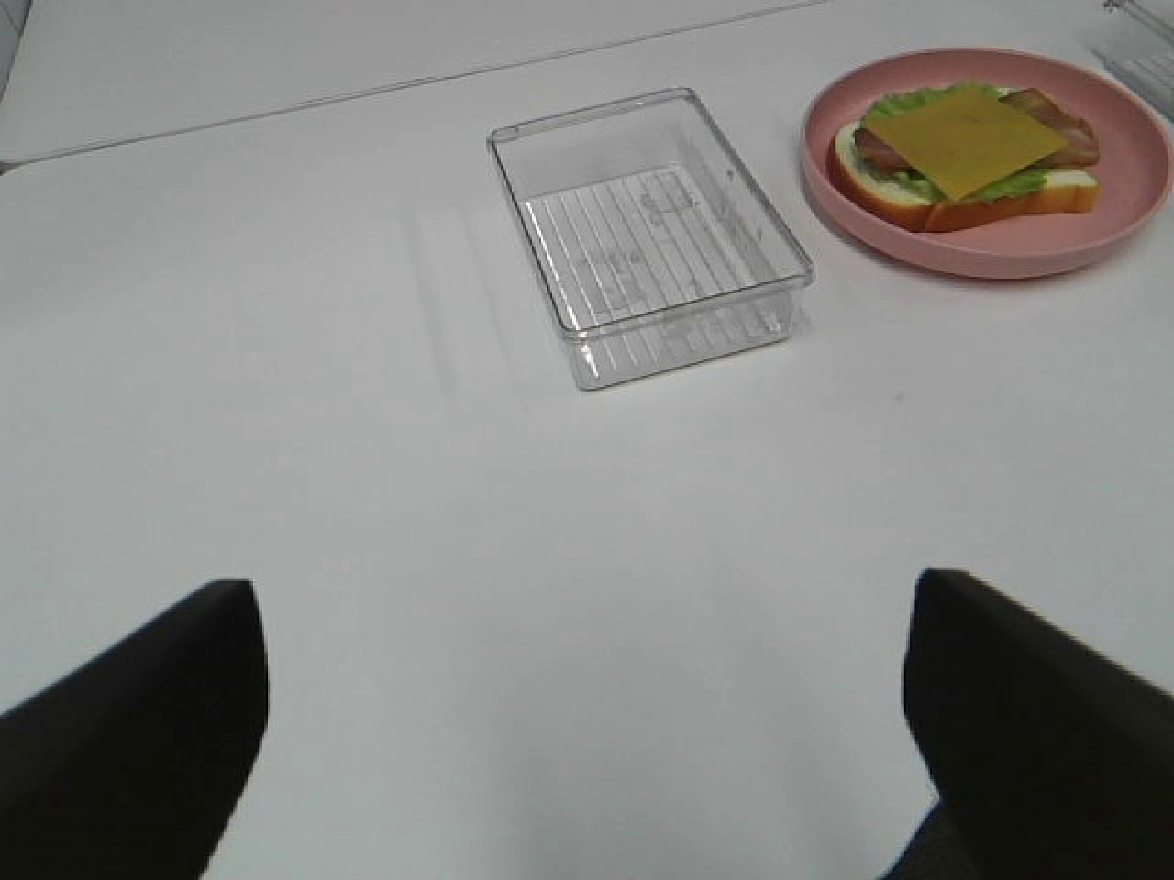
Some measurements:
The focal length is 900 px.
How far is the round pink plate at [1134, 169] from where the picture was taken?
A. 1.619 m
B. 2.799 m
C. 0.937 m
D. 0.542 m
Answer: D.
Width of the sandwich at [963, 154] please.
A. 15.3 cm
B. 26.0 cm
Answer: A.
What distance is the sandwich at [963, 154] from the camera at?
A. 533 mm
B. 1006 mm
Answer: A.
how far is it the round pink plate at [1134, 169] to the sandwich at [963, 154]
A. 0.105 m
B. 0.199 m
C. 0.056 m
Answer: A.
